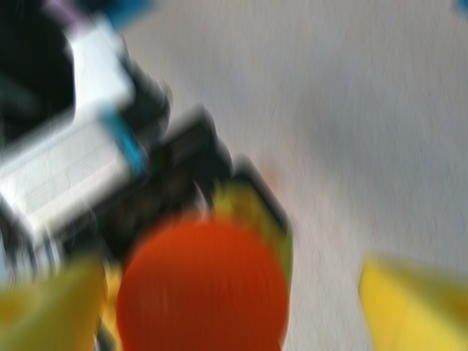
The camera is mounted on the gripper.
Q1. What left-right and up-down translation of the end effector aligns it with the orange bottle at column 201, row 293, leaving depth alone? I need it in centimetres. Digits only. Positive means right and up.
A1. [-0.8, -0.3]

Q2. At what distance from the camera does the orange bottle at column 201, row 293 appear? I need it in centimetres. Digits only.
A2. 9.1

